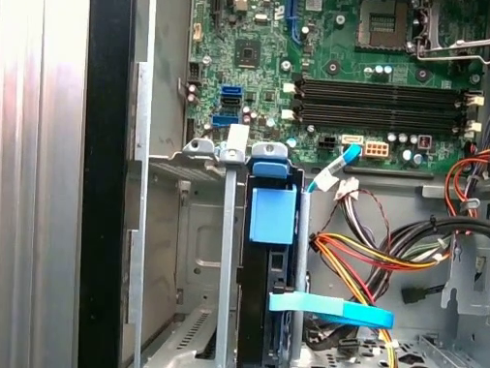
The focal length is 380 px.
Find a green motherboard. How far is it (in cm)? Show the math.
Location: (312, 73)
Edge pixels: (188, 79), (478, 88)
Apparent size = √((478 − 188)² + (88 − 79)²) = 290 px
True size ≈ 24.3 cm
Depth = focal length × true size ÷ apparent size = 380 × 24.3 ÷ 290 = 31.8 cm
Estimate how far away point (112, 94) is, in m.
0.168
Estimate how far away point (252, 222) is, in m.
0.186
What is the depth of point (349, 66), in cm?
32.2
